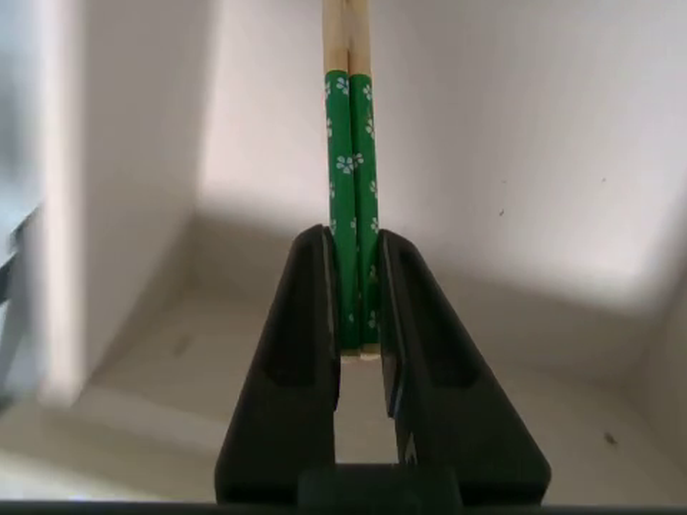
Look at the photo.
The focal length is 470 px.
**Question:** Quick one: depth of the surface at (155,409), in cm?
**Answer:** The camera is 22.5 cm from the surface at (155,409).

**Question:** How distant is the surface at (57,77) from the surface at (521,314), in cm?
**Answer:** I get 30.4 cm.

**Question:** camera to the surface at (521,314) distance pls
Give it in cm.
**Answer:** 33.3 cm or so.

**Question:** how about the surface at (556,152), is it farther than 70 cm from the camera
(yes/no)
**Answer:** No

